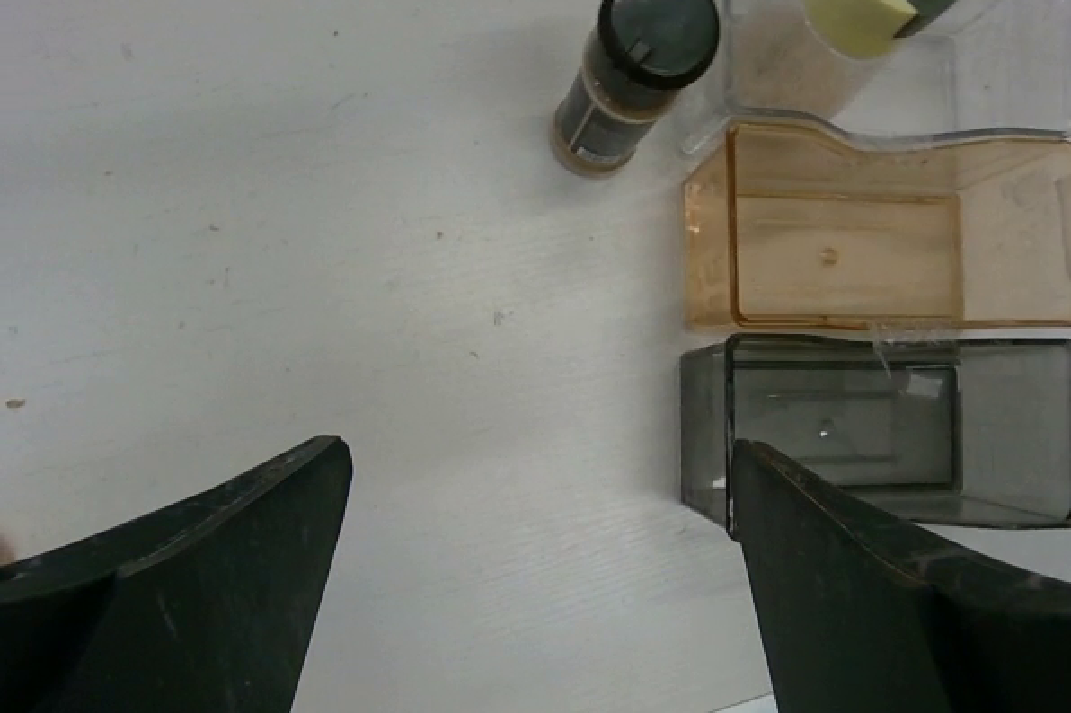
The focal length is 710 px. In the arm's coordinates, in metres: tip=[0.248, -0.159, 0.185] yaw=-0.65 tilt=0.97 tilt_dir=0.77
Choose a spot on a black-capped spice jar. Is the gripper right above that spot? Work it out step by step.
Black-capped spice jar: at (653, 44)
Spot straight below the gripper: (470, 438)
Error right in the image ≈ 0.047 m
Error up in the image ≈ 0.127 m
Image right, in the arm's axes = (cos(yaw), sin(yaw)) = (cos(-0.65), sin(-0.65)) = (0.796, -0.605)
Image up, in the arm's axes = (-sin(yaw), cos(yaw)) = (0.605, 0.796)
Move = error right × image right + error up × image up = 0.047 × (0.796, -0.605) + 0.127 × (0.605, 0.796) = (0.114, 0.073) m
Goal = tip + move = (0.248, -0.159) + (0.114, 0.073) = (0.362, -0.086) m
Distance to move = √(0.114² + 0.073²) = 0.135 m
Lined up (within 0.02 m)? 0.135 ≥ 0.02, so no
